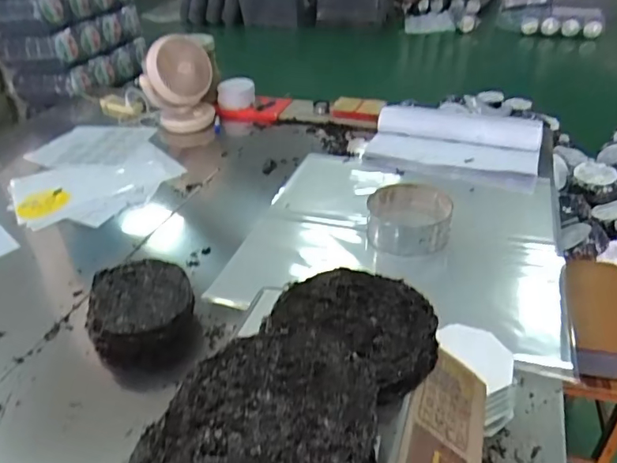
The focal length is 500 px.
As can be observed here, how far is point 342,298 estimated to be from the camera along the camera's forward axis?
0.642 meters

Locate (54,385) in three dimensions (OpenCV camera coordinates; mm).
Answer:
(-478, 289, 931)

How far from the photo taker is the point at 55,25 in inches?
94.59

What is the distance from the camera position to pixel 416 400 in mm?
576

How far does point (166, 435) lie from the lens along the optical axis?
0.453m

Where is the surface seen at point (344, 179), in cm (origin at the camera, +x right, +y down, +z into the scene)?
(10.4, -14.8, 141.7)

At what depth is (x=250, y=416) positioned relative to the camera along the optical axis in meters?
0.467

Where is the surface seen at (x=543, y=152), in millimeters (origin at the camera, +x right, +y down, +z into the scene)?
(744, -249, 1572)

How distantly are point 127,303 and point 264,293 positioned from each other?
15.50 inches

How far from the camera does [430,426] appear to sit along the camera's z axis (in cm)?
56.9

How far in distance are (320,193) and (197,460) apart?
0.991 meters

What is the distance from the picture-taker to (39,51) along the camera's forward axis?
2457mm

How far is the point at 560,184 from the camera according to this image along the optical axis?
2.087 meters

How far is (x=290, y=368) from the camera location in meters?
0.515

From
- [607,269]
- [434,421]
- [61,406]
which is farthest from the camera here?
[607,269]

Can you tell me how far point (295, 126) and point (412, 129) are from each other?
1.384 ft

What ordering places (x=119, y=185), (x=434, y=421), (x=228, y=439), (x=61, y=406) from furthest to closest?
(x=119, y=185) > (x=61, y=406) > (x=434, y=421) > (x=228, y=439)

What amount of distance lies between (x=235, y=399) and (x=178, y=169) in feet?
3.991

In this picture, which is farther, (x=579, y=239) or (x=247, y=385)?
(x=579, y=239)

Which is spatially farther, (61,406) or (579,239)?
(579,239)

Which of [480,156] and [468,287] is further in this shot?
[480,156]

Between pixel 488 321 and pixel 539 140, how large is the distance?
738 millimetres

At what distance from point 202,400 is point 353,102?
4.799ft
